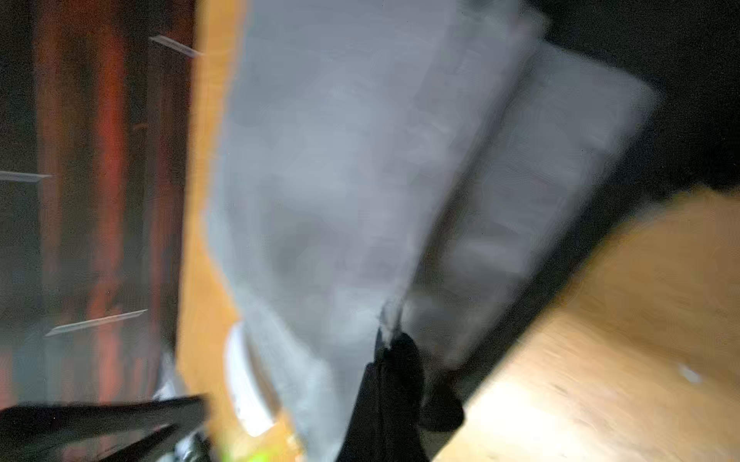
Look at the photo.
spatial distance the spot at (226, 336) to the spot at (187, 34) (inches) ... 18.6
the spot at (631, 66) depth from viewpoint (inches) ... 3.3
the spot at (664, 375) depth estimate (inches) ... 3.7
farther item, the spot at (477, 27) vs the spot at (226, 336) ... spot at (226, 336)
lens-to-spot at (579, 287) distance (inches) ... 4.2
